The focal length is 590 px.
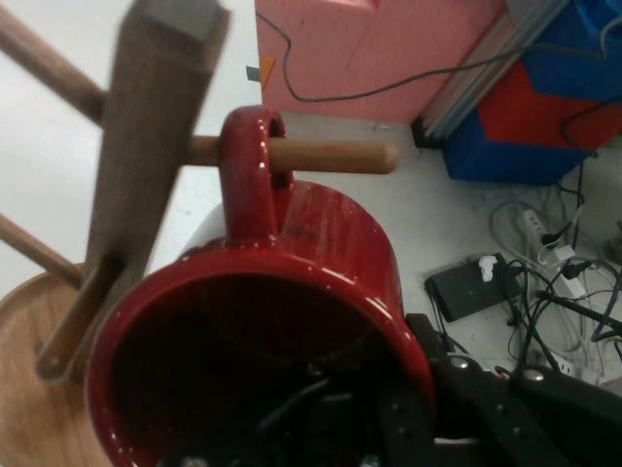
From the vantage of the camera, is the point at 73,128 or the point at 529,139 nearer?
the point at 73,128

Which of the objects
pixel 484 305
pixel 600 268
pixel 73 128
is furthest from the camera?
pixel 600 268

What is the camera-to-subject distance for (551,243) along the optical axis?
53.79 inches

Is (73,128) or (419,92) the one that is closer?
(73,128)

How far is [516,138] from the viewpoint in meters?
1.274

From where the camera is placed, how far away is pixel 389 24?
1.117 meters

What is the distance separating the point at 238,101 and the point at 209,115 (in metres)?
0.035

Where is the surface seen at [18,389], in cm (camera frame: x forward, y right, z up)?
(35.8, -17.6, -9.5)

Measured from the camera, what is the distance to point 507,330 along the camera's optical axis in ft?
4.129

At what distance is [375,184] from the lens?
1.317 metres

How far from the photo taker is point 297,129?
4.288 ft

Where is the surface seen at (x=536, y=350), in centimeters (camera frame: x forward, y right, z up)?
(124.7, 47.4, -24.8)

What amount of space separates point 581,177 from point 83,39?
4.582 ft

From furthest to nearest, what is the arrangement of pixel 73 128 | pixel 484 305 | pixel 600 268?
pixel 600 268 > pixel 484 305 > pixel 73 128

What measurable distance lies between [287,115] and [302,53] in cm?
18.8

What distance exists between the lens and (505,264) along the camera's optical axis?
1.292 metres

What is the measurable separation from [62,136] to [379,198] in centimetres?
90.8

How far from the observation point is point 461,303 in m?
1.219

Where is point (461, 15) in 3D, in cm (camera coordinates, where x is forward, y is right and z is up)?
(112.5, 28.4, 41.4)

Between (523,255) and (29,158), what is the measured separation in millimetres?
1158

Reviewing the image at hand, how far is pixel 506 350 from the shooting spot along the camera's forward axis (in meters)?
1.232

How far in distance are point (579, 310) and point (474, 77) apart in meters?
0.532
